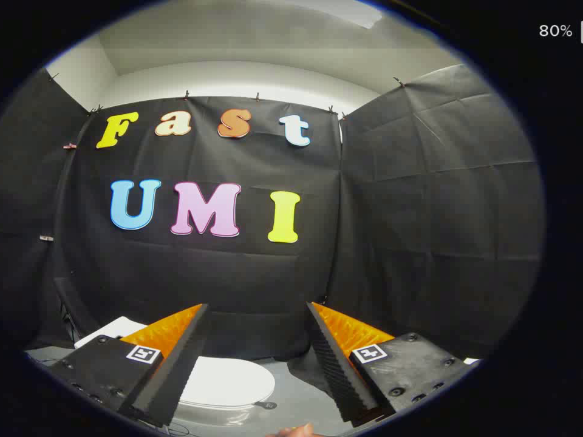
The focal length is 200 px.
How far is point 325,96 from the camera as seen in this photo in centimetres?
134.4

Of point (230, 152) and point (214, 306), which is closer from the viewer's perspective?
point (214, 306)

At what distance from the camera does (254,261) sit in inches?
39.90

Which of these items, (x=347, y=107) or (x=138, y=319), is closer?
(x=138, y=319)

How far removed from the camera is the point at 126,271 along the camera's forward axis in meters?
0.770

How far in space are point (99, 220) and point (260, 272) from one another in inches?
41.11

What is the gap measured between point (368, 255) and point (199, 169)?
1072 mm

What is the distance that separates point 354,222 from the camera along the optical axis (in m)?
1.105

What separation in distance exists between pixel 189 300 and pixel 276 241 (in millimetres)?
625

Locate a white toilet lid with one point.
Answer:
(226, 382)

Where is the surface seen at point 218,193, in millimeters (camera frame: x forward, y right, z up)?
(992, -385, 158)

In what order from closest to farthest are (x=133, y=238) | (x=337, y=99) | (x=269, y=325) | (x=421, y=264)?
(x=421, y=264) < (x=133, y=238) < (x=269, y=325) < (x=337, y=99)

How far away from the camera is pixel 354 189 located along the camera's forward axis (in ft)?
3.716

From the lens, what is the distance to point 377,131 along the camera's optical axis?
1000mm

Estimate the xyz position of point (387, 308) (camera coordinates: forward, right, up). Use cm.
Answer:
(78.3, 50.0, -49.9)

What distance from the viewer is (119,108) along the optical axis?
754mm

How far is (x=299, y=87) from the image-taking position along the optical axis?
1.283m

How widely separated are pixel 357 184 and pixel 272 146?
0.575m
